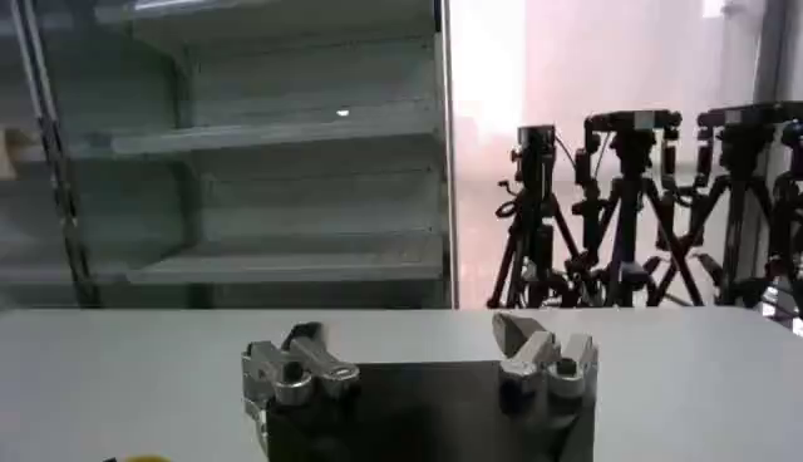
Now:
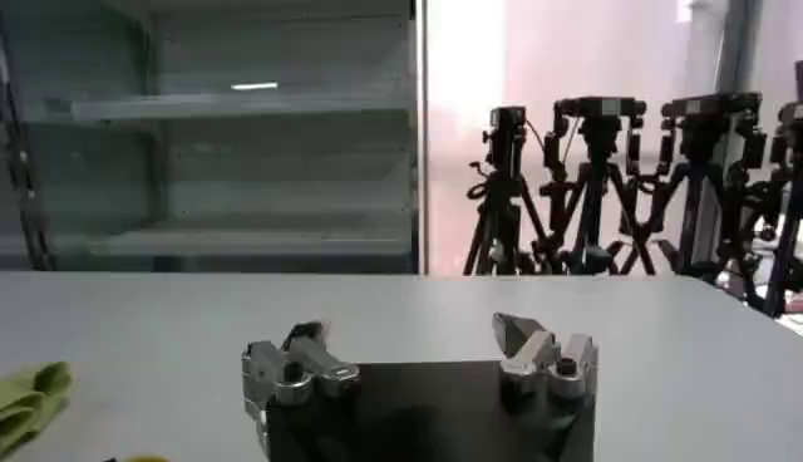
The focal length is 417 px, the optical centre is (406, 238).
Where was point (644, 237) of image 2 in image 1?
[683, 252]
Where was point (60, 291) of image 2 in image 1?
[104, 329]
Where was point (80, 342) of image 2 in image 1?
[125, 387]
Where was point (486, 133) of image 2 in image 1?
[514, 152]
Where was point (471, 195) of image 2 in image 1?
[500, 213]
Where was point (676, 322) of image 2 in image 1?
[736, 362]
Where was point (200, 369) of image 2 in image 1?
[242, 420]
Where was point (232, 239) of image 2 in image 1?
[264, 264]
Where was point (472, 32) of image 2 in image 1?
[496, 49]
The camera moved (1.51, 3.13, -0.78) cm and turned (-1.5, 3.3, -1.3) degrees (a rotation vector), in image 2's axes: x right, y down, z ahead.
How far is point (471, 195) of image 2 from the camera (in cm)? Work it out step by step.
In image 1: (500, 213)
Lens distortion: small
Corrected for the turn = (500, 213) rotated by (1.5, -3.3, 1.3) degrees = (476, 204)
Shift in y = 204 - 195 = 9 px, too small to triangulate
Depth ~ 133.7 cm
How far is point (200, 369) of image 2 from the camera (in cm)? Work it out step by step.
In image 1: (242, 420)
Lens distortion: small
Corrected for the turn = (242, 420) rotated by (1.5, -3.3, 1.3) degrees = (212, 407)
Shift in y = 407 - 369 = 38 px
Pixels from centre = 407 - 238 = 169 px
Depth = (focal length * move down - pixels from centre * move ahead) / shift = (417 * 3.13 - 169 * (-0.78)) / 38 = (1305.21 - (-131.82)) / 38 = 1437.03 / 38 = 37.8 cm
